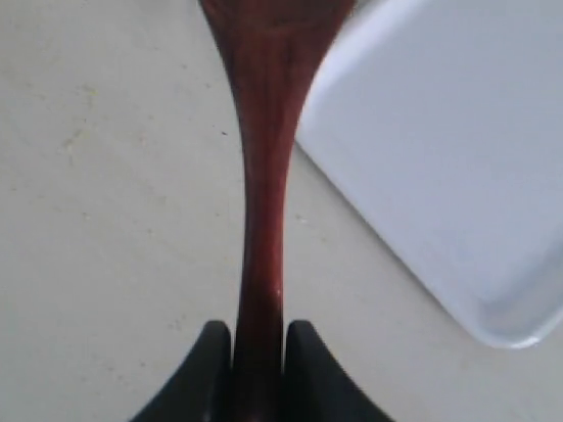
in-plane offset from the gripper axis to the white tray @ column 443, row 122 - Right: 10cm and up: 3cm.
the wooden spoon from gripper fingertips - 7cm.
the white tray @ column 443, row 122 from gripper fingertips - 20cm.
